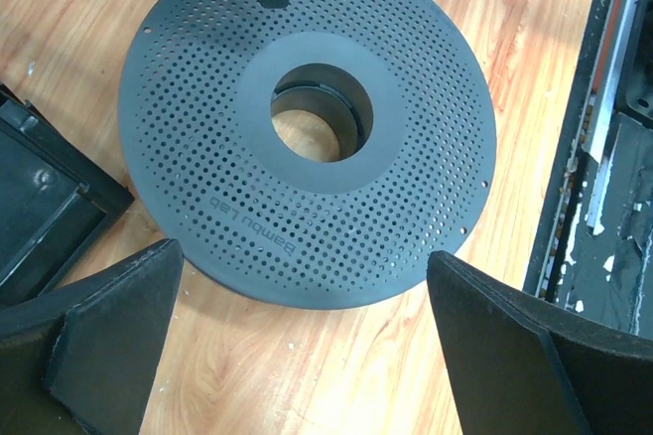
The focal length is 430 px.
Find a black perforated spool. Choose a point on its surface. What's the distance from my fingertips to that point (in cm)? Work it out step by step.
Where the fingertips would meet: at (303, 254), depth ~ 14.9 cm
Black perforated spool: at (311, 233), depth ~ 20.6 cm
Forward = object depth - fingertip depth = 20.6 - 14.9 = 5.7 cm
Right of the fingertips ~ 0.3 cm
Down from the fingertips ~ -0.3 cm
Distance = sqrt(forward**2 + right**2 + down**2) = sqrt(5.7**2 + 0.3**2 + (-0.3)**2) = 5.7 cm
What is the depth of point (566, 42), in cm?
35.4
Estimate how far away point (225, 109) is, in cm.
20.9
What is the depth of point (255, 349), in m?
0.254
